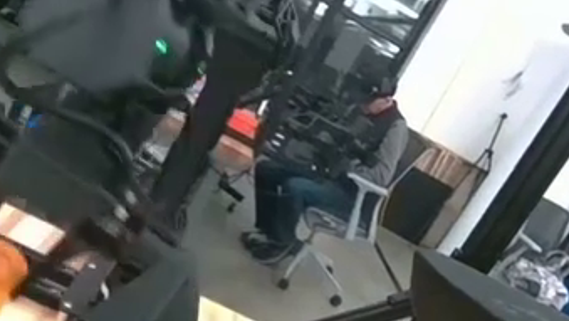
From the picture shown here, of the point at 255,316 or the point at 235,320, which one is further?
the point at 255,316

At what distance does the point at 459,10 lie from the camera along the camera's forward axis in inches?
173.87

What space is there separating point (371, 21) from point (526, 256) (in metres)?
2.260

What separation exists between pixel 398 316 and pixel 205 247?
2.429 metres

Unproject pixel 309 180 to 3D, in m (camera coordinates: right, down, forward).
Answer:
(0.133, 0.112, 2.984)

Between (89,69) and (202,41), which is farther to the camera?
(202,41)

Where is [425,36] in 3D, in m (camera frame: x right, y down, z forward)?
(1.138, -1.005, 4.497)

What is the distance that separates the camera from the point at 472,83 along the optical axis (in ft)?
14.469

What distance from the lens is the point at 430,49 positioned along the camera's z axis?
14.734 feet

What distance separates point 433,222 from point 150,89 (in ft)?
15.531

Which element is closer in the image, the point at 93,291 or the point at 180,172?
the point at 180,172

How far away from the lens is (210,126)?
1.959ft

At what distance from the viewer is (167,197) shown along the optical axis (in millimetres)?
615

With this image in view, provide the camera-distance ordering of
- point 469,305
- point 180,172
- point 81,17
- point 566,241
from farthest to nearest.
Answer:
1. point 566,241
2. point 180,172
3. point 81,17
4. point 469,305

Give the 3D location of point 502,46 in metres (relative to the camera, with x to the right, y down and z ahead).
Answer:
(1.692, -0.885, 4.319)

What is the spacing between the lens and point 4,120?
325 millimetres

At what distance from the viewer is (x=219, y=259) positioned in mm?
2968

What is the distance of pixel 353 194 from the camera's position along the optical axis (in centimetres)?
297.4

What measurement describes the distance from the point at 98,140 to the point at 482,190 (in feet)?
15.088

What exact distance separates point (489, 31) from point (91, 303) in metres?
4.288

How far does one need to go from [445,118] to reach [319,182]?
76.14 inches

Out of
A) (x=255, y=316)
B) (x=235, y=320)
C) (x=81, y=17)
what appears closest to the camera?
(x=81, y=17)

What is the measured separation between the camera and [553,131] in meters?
0.621
